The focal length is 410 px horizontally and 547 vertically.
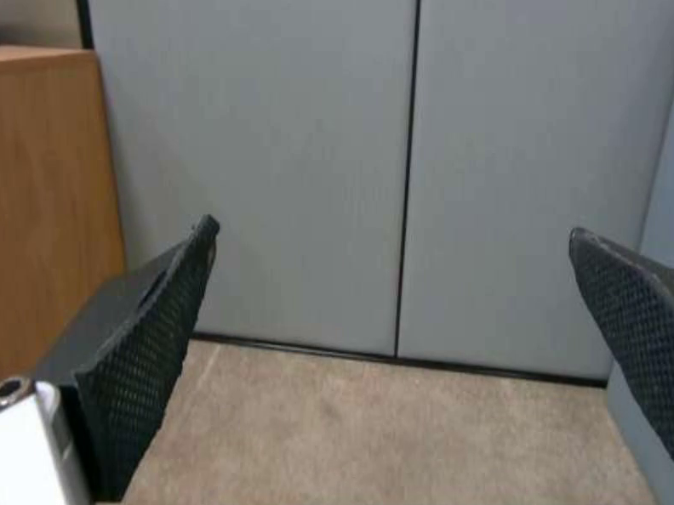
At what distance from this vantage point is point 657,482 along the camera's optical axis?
1.851 feet

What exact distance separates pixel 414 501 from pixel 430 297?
0.902 ft

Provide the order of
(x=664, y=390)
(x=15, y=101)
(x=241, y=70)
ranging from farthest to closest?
1. (x=241, y=70)
2. (x=15, y=101)
3. (x=664, y=390)

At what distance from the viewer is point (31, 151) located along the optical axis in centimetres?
59.7

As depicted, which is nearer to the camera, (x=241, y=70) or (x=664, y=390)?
(x=664, y=390)

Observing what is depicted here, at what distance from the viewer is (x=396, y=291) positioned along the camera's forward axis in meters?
0.765

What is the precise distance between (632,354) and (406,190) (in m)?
0.624

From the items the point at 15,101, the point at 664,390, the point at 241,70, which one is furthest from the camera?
the point at 241,70

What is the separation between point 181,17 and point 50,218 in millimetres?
304

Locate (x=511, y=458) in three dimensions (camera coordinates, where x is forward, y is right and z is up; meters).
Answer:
(0.626, 0.268, -0.239)

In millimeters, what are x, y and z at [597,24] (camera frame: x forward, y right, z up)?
(585, 384, 253)

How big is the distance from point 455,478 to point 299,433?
24.6 centimetres

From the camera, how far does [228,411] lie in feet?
2.329

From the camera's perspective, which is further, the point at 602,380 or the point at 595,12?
the point at 602,380

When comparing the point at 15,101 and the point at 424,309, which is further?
the point at 424,309

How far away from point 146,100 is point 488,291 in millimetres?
646

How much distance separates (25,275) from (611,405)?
933 millimetres

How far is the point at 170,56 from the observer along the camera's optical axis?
0.705 m

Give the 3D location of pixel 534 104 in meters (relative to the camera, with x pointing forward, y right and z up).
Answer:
(0.633, 0.310, 0.174)

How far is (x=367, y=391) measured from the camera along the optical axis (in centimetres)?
75.0

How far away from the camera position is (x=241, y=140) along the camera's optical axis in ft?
2.387

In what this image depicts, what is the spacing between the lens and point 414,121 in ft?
2.207

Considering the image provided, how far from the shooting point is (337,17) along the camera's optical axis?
2.120ft
